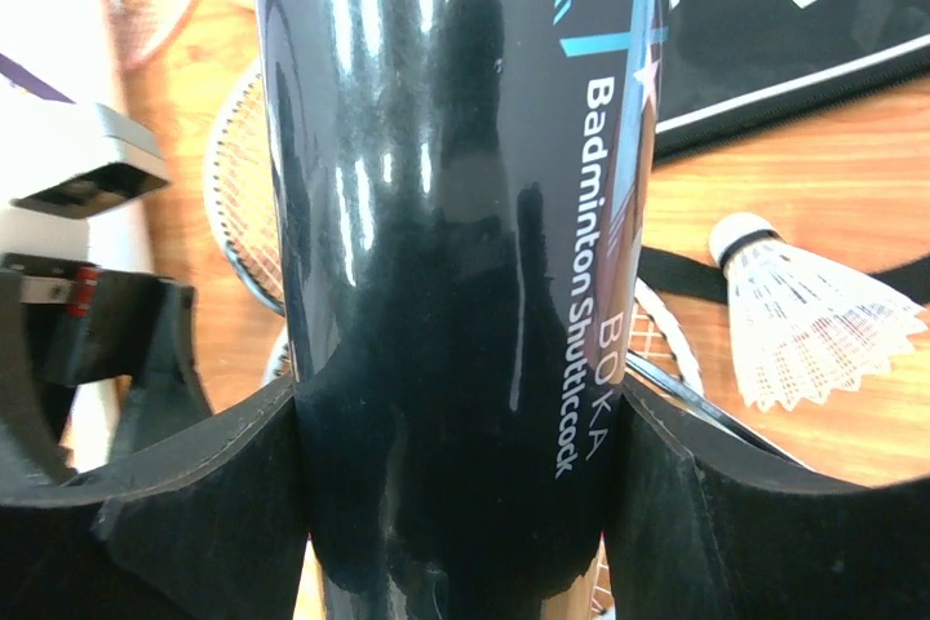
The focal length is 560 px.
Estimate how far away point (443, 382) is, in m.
0.083
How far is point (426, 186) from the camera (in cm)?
7.2
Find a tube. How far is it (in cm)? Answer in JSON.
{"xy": [464, 109], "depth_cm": 6.9}
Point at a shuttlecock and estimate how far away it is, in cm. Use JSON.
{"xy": [851, 330], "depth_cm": 20.8}
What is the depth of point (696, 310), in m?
0.247
